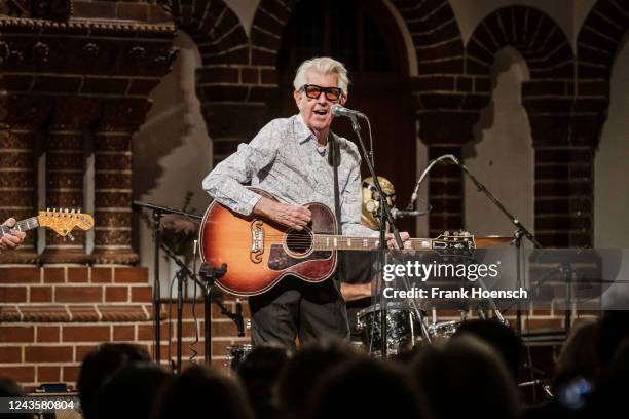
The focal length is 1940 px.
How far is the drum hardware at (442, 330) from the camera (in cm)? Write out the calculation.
Edge pixels: (428, 327), (459, 325)
Real size across the line of sight ≈ 20.1 cm
Size in the image = √((459 - 428)² + (327 - 325)²) = 31 px
Distance = focal length · real size / size in the image = 1940 · 20.1 / 31 = 1257.9 cm
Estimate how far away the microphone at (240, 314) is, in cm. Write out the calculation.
Edge pixels: (238, 298), (242, 337)
Real size across the line of sight ≈ 25.4 cm
Size in the image = √((242 - 238)² + (337 - 298)²) = 39 px
Distance = focal length · real size / size in the image = 1940 · 25.4 / 39 = 1263.5 cm
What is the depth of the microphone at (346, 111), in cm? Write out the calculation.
Edge pixels: (331, 112), (365, 115)
Real size across the line of sight ≈ 17.0 cm
Size in the image = √((365 - 331)² + (115 - 112)²) = 34 px
Distance = focal length · real size / size in the image = 1940 · 17.0 / 34 = 970.0 cm
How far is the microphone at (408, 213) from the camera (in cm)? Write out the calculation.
Edge pixels: (391, 212), (429, 212)
Real size across the line of sight ≈ 24.7 cm
Size in the image = 429 - 391 = 38 px
Distance = focal length · real size / size in the image = 1940 · 24.7 / 38 = 1261.0 cm
